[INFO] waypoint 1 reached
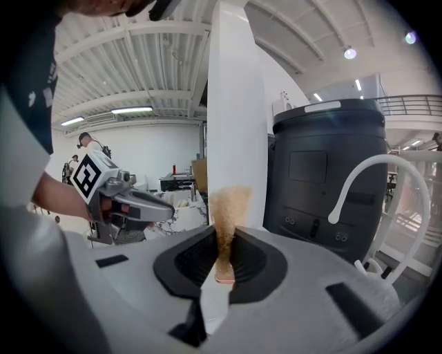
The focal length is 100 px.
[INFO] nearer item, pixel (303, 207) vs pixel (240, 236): pixel (240, 236)
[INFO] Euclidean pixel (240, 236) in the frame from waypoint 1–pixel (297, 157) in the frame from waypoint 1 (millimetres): 450
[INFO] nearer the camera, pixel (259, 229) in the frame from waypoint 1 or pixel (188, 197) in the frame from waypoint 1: pixel (259, 229) in the frame from waypoint 1
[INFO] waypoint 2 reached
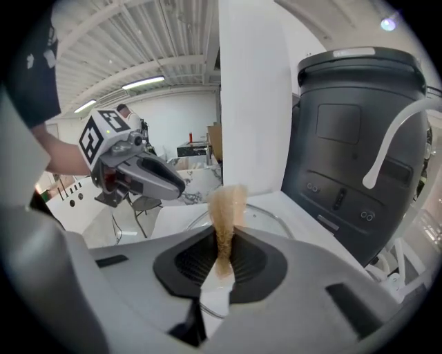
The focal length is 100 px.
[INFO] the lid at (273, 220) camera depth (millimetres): 297
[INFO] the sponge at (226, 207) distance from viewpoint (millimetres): 81
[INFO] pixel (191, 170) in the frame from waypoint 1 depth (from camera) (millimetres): 1895
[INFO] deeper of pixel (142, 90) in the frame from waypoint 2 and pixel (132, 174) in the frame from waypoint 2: pixel (142, 90) in the frame from waypoint 2
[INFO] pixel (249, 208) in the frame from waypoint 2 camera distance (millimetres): 352
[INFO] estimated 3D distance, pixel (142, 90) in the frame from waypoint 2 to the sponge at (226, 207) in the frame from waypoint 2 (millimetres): 5275
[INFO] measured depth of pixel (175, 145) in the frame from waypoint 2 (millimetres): 3742
